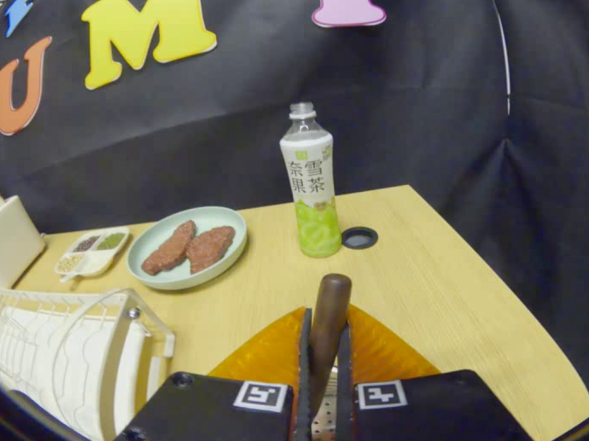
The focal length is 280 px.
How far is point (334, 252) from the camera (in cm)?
34.2
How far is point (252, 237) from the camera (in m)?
0.406
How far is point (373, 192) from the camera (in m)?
0.513
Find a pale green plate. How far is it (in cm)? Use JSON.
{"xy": [147, 263], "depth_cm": 32.3}
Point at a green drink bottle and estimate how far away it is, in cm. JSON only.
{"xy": [311, 185], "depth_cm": 28.3}
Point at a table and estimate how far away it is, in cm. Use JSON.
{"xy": [454, 297], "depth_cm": 25.1}
